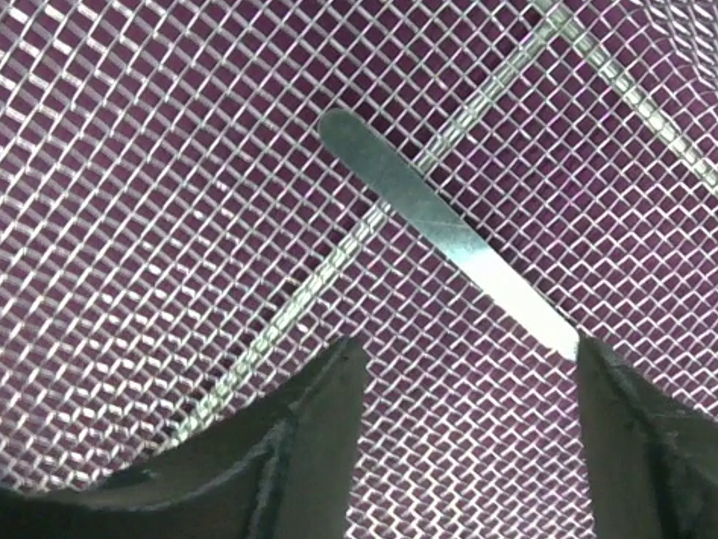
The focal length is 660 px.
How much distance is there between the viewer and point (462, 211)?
183mm

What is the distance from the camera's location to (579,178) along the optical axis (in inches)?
7.05

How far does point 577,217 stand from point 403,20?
0.073 meters

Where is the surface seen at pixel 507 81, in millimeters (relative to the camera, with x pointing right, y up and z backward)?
(39, 50, -169)

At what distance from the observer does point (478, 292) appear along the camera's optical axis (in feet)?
0.630

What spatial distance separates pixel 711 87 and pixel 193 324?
0.519 ft

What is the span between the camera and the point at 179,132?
0.173 metres

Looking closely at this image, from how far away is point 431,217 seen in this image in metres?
0.181

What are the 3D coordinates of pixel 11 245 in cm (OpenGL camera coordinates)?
(-8.8, 0.6, -18.5)

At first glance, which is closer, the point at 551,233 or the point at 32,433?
the point at 551,233

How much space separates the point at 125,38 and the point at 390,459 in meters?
0.142

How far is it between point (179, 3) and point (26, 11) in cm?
3.4

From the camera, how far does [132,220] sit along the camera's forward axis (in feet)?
0.605

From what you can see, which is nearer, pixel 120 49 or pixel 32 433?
pixel 120 49

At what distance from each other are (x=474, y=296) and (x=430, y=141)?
4.8 centimetres

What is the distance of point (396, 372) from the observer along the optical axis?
0.202 m

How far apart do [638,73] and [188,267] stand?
0.134 m

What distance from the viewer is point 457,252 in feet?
0.609

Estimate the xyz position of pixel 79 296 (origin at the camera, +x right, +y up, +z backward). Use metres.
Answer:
(-0.074, -0.007, -0.192)

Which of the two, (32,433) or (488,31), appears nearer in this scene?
(488,31)

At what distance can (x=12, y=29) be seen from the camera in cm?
16.5
